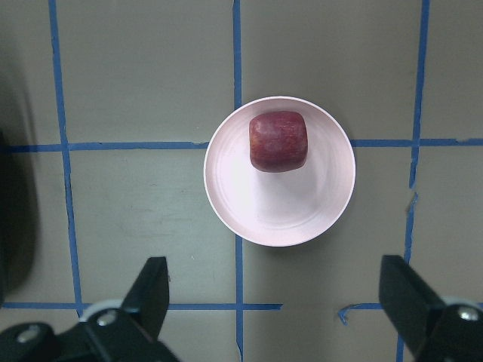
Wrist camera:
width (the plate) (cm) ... 19.6
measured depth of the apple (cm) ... 39.7
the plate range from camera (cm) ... 48.7
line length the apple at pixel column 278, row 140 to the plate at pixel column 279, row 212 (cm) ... 12.7
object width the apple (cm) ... 6.5
